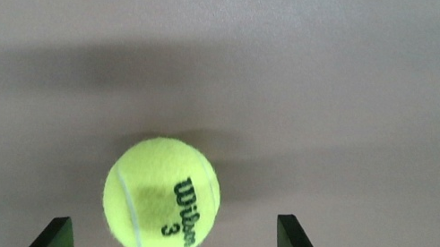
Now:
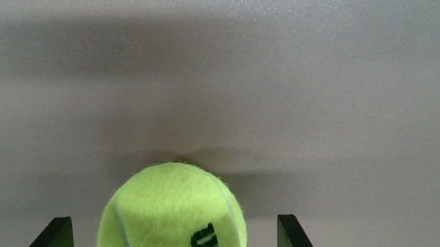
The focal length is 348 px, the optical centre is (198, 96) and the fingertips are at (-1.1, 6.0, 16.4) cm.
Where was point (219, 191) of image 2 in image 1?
[196, 157]
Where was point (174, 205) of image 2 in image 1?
[161, 164]
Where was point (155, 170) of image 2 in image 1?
[147, 142]
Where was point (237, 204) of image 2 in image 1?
[212, 168]
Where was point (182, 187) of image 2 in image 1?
[167, 152]
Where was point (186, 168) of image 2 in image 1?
[172, 141]
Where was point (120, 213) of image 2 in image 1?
[121, 171]
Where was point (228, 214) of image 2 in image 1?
[203, 172]
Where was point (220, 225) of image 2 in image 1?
[197, 179]
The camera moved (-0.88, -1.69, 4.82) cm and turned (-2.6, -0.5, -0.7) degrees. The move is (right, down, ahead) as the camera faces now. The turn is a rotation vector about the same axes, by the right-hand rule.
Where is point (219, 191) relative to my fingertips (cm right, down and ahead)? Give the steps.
Same point in image 1: (196, 157)
Lens distortion: small
Corrected for the turn = (196, 157) rotated by (2.6, 0.5, 0.7) degrees = (198, 141)
Parallax in y = 141 - 191 = -50 px
Pixels from centre = 141 - 96 = 45 px
Depth = (focal length * move down - pixels from centre * move ahead) / parallax = (348 * (-1.69) - 45 * 4.82) / (-50) = (-588.12 - 216.9) / (-50) = -805.02 / (-50) = 16.1 cm
Right of the camera = (x - centre x) * depth / focal length = (219 - 198) * 16.1 / 348 = 1.0 cm
Down from the camera = (y - centre y) * depth / focal length = (191 - 96) * 16.1 / 348 = 4.4 cm
Offset = (right, down, depth) - fingertips = (1.0, 4.4, 16.1) - (-1.1, 6.0, 16.4) = (2.1, -1.6, -0.3) cm
Between the fingers? maybe
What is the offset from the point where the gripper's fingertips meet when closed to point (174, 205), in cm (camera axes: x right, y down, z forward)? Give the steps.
Same point in image 1: (161, 164)
Lens distortion: small
Corrected for the turn = (161, 164) rotated by (2.6, 0.5, 0.7) degrees = (164, 147)
Parallax in y = 147 - 205 = -58 px
Pixels from centre = 147 - 96 = 51 px
Depth = (focal length * move down - pixels from centre * move ahead) / parallax = (348 * (-1.69) - 51 * 4.82) / (-58) = (-588.12 - 245.82) / (-58) = -833.94 / (-58) = 14.4 cm
Right of the camera = (x - centre x) * depth / focal length = (174 - 198) * 14.4 / 348 = -1.0 cm
Down from the camera = (y - centre y) * depth / focal length = (205 - 96) * 14.4 / 348 = 4.5 cm
Offset = (right, down, depth) - fingertips = (-1.0, 4.5, 14.4) - (-1.1, 6.0, 16.4) = (0.1, -1.5, -2.0) cm
Between the fingers? maybe
